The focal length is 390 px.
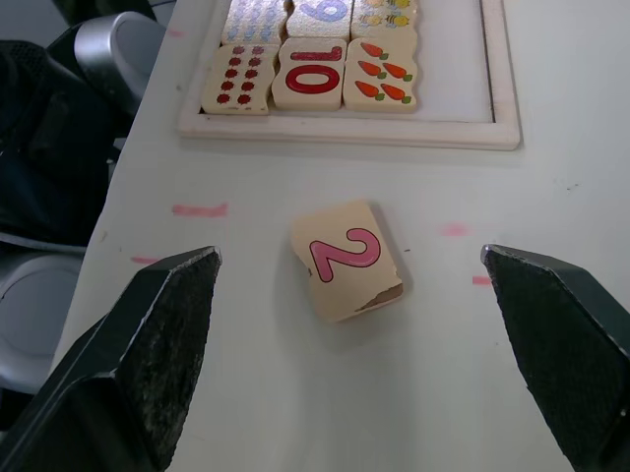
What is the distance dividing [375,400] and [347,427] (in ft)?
0.034

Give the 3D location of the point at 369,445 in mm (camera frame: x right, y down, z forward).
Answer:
(15, 57, 103)

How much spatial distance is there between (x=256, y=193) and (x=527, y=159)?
96 mm

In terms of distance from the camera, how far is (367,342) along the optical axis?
114 millimetres

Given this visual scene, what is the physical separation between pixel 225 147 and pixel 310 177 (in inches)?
1.43

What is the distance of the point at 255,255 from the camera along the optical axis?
0.129 m

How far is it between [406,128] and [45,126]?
8.99 inches

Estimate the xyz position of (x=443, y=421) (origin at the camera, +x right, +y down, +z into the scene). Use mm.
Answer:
(35, 51, 103)

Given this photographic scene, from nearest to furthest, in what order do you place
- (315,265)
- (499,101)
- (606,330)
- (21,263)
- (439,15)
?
1. (606,330)
2. (315,265)
3. (499,101)
4. (439,15)
5. (21,263)

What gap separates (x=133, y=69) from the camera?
1.120 ft

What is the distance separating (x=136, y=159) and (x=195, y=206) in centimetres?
3.5

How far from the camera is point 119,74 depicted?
33.3 cm

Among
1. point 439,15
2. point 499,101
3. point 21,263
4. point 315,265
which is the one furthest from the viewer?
point 21,263

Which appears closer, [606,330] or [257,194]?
[606,330]

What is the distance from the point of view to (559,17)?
0.159 metres

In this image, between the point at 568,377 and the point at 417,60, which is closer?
the point at 568,377

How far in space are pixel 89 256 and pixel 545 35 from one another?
19.8cm

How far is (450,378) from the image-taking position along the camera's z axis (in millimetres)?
108

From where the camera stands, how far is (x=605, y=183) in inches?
4.99

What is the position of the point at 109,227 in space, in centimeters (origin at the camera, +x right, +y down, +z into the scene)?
(-7.5, -0.2, 13.9)

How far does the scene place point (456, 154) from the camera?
0.137 meters

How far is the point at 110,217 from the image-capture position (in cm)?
14.1

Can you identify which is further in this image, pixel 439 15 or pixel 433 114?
pixel 439 15
